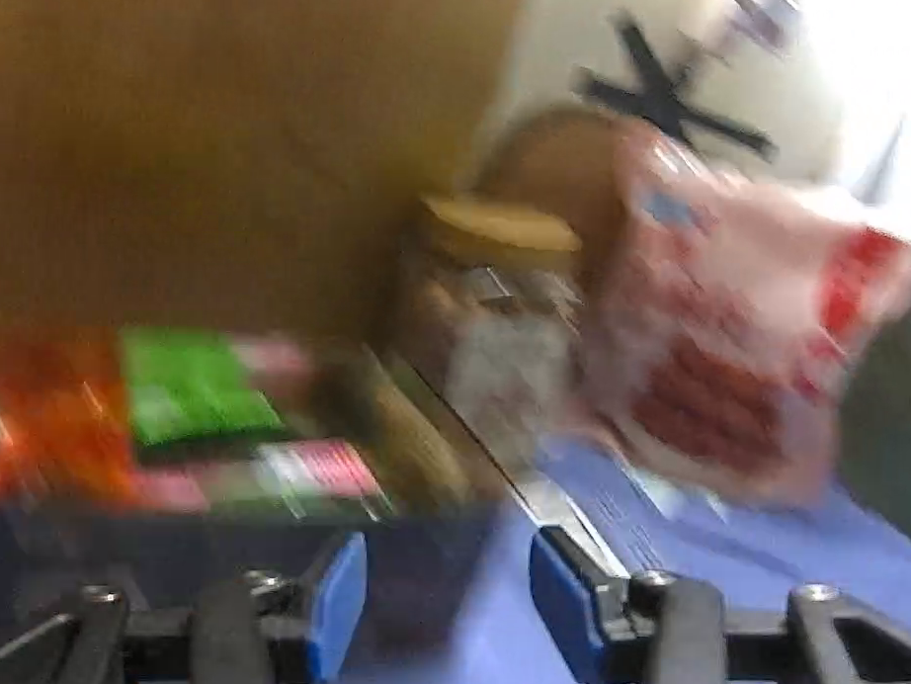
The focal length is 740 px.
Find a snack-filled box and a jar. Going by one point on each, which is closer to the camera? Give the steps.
Snack-filled box: pixel (151, 463), depth: about 24.0 cm
Jar: pixel (486, 311), depth: about 40.1 cm
Compare the depths: 24.0 < 40.1
Answer: snack-filled box
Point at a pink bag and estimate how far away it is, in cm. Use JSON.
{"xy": [744, 298], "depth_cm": 46.8}
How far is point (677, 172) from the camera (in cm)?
47.9
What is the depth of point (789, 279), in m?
0.466
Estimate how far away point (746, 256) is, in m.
0.467
